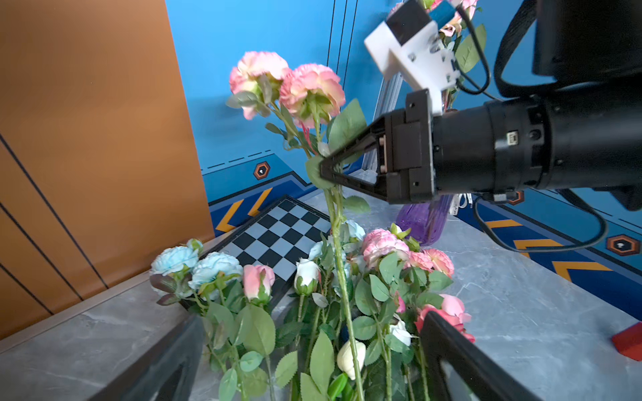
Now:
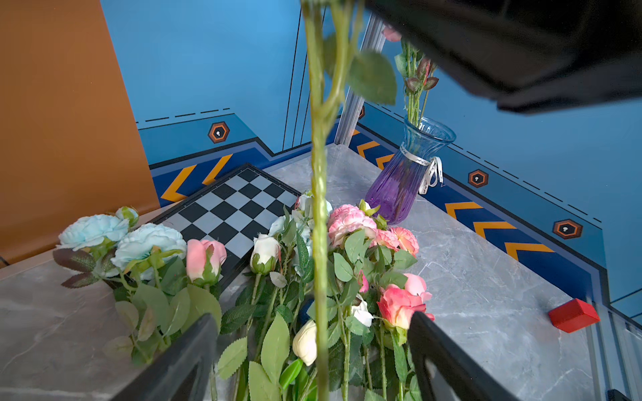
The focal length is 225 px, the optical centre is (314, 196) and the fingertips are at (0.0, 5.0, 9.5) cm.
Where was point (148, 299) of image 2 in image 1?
[218, 315]
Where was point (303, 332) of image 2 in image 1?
[345, 349]
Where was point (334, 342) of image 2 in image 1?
[376, 358]
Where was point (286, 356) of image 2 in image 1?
[332, 371]
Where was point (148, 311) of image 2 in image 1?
[220, 325]
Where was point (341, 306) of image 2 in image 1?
[380, 324]
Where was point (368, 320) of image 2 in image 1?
[407, 340]
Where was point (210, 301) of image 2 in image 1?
[265, 318]
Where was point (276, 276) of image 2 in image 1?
[318, 297]
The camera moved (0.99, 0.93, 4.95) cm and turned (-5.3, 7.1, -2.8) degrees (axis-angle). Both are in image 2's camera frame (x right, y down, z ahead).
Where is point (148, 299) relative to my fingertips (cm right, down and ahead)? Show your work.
Same point in image 1: (218, 315)
Lens distortion: small
Corrected for the turn = (218, 315) rotated by (5.3, -7.1, 2.8) degrees = (183, 291)
Disparity in x = 183 - 148 = 35 px
Pixels from centre = 183 - 314 = -131 px
Depth = (focal length * move right - pixels from centre * move ahead) / disparity = (225 * 0.99 - (-131) * 4.95) / 35 = (222.75 - (-648.45)) / 35 = 871.2 / 35 = 24.9 cm
Right of the camera ≈ -18.4 cm
Down from the camera ≈ 10.7 cm
From the fingertips = (right, down, depth) - fingertips = (-18.4, 10.7, 24.9) - (0.0, 5.0, 9.5) = (-18.4, 5.7, 15.4) cm
Is that point where the fingertips would close? no
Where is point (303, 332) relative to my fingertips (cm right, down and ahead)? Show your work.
Same point in image 1: (345, 349)
Lens distortion: small, but non-square pixels can throw off triangulation
Depth ≈ 28.1 cm
Right of the camera ≈ -1.4 cm
Down from the camera ≈ 16.0 cm
From the fingertips = (right, down, depth) - fingertips = (-1.4, 16.0, 28.1) - (0.0, 5.0, 9.5) = (-1.4, 11.0, 18.6) cm
Is that point where the fingertips would close? no
